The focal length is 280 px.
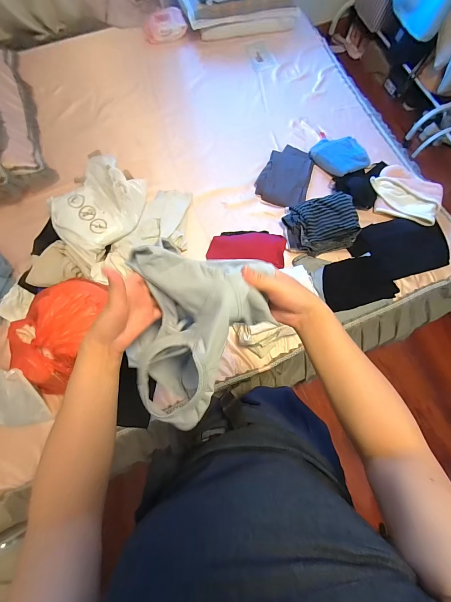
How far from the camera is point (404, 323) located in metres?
1.129

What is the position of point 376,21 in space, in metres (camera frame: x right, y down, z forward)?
(0.938, -1.734, 1.749)

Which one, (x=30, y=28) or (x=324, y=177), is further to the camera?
(x=30, y=28)

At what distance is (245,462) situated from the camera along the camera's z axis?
30.8 centimetres

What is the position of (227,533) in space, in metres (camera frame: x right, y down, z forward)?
(0.002, 0.187, 0.227)

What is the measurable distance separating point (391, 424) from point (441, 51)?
2097 mm

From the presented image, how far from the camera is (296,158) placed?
1173 millimetres

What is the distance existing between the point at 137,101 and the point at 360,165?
1030mm

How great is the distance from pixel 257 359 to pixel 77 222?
784 mm

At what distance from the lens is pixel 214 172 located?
120.0cm

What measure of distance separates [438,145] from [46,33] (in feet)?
7.205

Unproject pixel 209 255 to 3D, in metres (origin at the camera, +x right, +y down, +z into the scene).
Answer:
(-0.060, -0.167, 1.044)

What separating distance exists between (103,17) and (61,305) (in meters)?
1.497

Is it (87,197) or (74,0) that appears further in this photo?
(74,0)

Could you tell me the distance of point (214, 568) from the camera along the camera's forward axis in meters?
0.208

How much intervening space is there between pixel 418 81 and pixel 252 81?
114.1cm

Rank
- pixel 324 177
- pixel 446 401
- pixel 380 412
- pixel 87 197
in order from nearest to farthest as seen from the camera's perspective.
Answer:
1. pixel 380 412
2. pixel 87 197
3. pixel 324 177
4. pixel 446 401

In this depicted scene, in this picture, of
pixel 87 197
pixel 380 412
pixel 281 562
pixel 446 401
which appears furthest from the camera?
pixel 446 401

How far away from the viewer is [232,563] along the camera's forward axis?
208mm

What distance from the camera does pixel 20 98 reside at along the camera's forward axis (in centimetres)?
117.3

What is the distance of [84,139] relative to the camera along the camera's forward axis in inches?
47.27

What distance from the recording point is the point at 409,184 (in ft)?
3.732
